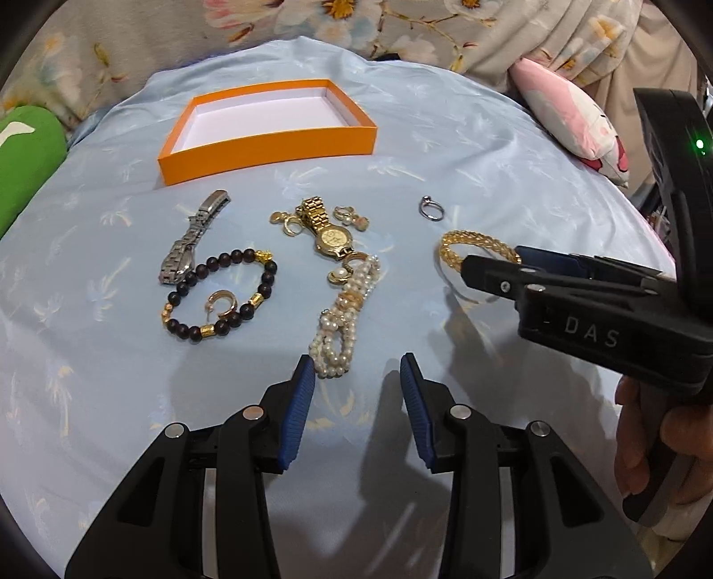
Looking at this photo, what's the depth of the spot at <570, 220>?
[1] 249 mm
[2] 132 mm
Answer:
1
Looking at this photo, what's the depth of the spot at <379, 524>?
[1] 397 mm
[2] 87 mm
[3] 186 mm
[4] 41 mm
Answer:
2
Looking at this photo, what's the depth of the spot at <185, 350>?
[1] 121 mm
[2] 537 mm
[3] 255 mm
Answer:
1
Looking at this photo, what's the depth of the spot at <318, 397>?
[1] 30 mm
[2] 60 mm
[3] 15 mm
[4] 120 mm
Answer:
4
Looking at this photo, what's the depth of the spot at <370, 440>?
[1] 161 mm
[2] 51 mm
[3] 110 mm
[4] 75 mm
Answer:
3
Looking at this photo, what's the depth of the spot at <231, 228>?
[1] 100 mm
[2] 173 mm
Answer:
2
